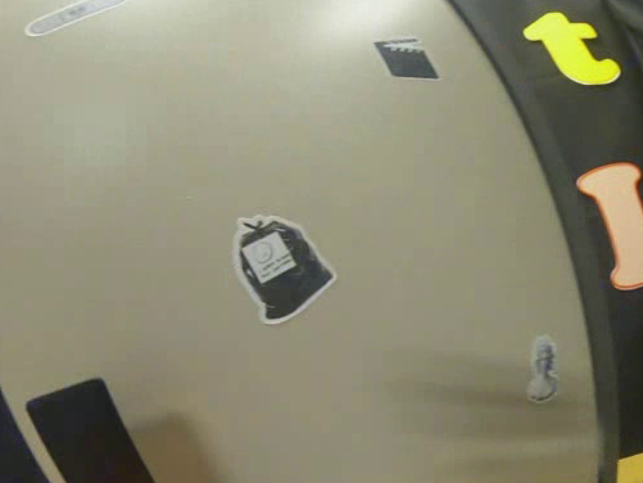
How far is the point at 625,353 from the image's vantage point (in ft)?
1.952

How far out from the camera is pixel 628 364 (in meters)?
0.591

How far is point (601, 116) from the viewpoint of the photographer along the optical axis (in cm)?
64.7

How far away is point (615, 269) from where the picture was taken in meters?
0.617

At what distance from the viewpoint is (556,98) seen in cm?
67.2

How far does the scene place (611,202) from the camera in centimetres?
63.0

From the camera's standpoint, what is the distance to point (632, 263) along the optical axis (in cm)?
60.9

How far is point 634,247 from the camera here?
611 mm
